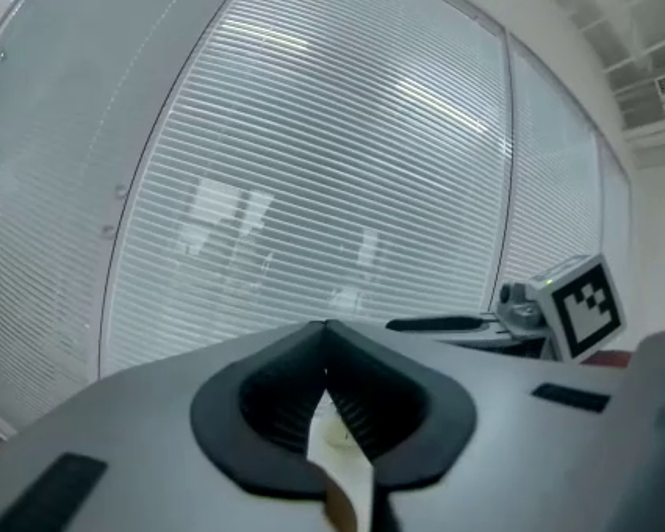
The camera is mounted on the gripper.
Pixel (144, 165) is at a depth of 0.40 m.
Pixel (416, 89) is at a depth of 0.56 m.
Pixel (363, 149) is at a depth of 0.54 m.
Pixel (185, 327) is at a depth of 0.49 m.
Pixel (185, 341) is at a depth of 0.49 m.
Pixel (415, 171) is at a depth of 0.59 m.
